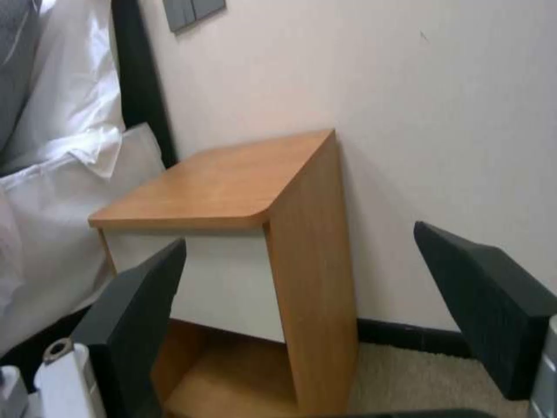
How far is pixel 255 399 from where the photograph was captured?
2.014ft

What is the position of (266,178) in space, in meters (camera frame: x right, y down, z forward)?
(-0.020, -0.038, 0.447)

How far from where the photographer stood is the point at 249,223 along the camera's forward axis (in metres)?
0.348

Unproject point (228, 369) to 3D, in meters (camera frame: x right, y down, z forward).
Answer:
(-0.125, 0.294, 0.695)

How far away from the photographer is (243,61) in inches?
26.01

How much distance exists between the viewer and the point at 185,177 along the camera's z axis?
59.0cm

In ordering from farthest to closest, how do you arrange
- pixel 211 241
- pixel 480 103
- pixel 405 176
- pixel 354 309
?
pixel 354 309 → pixel 405 176 → pixel 480 103 → pixel 211 241

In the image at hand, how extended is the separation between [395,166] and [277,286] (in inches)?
13.75

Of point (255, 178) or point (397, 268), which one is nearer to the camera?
point (255, 178)

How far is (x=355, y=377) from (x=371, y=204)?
0.321m

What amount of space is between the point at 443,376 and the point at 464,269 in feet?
2.222

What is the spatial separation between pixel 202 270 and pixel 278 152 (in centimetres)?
23.2

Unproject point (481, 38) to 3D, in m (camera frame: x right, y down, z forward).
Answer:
(0.336, -0.214, 0.466)

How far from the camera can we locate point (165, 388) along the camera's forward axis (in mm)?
663

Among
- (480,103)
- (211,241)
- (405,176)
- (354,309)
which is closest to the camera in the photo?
(211,241)

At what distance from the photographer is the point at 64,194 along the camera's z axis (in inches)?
22.12

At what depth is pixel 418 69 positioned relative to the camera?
518 mm

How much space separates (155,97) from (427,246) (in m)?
0.806

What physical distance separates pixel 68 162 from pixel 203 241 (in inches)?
14.78

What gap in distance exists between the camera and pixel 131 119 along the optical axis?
752 mm

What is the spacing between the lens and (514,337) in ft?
0.239

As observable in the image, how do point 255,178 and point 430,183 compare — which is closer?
point 255,178

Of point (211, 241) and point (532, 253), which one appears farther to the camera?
point (532, 253)
